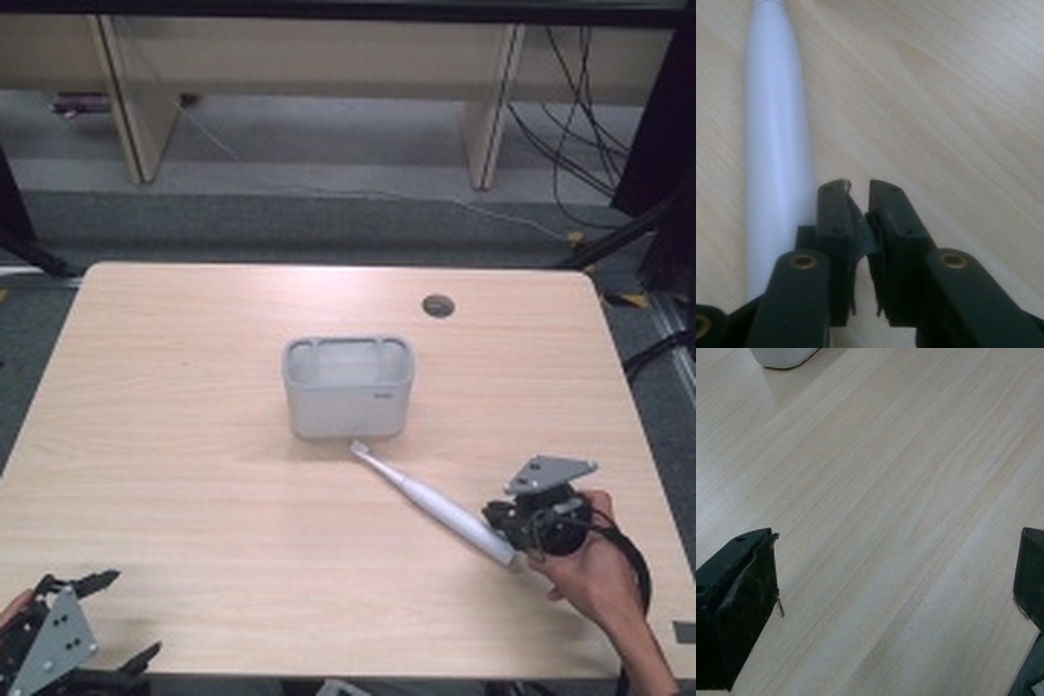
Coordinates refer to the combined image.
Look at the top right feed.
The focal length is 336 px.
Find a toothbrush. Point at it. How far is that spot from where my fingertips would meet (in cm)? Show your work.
Where the fingertips would meet: at (852, 204), depth ~ 11.2 cm
Toothbrush: at (775, 139), depth ~ 12.8 cm
Ahead = object depth - fingertip depth = 12.8 - 11.2 = 1.6 cm
Right of the fingertips ~ -2.8 cm
Down from the fingertips ~ -2.4 cm
Distance = sqrt(ahead**2 + right**2 + down**2) = sqrt(1.6**2 + (-2.8)**2 + (-2.4)**2) = 4.0 cm
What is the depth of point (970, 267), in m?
0.07
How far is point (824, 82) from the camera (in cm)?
15.7
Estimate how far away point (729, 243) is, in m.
0.12
